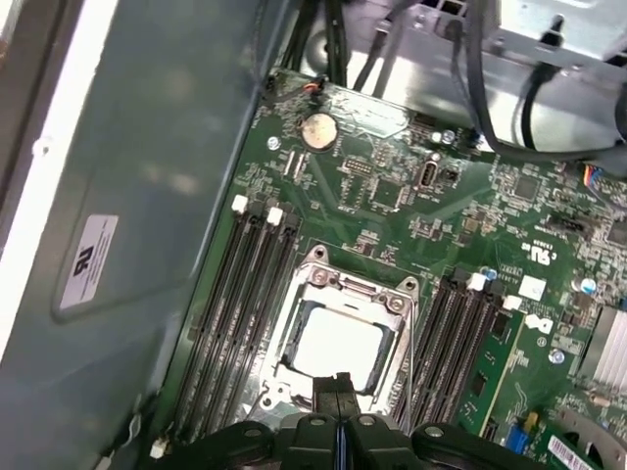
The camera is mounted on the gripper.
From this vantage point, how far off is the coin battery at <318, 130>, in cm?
22.1
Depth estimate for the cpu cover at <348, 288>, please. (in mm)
221
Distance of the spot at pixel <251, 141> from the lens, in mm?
229
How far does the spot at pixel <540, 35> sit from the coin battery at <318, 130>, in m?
0.114
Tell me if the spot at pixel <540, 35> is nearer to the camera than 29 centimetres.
Yes
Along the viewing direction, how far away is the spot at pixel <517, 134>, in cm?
23.3
